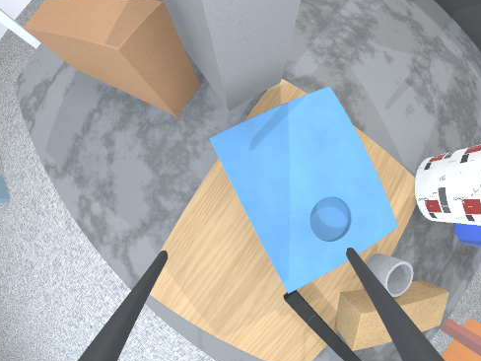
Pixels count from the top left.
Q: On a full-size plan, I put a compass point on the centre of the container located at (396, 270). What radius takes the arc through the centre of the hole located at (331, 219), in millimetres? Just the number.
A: 88
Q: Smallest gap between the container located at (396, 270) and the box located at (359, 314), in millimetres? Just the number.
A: 6
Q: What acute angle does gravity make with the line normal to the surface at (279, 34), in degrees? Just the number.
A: 90
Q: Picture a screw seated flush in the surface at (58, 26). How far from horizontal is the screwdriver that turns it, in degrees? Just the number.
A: 90
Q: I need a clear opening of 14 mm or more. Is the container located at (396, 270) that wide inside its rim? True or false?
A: True
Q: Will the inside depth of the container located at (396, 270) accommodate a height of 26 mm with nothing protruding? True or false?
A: True
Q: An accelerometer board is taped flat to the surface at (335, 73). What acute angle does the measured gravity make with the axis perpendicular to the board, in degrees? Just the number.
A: 0
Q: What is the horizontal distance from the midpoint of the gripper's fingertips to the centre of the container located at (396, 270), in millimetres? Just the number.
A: 132
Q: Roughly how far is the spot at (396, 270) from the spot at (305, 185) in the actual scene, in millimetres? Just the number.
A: 132
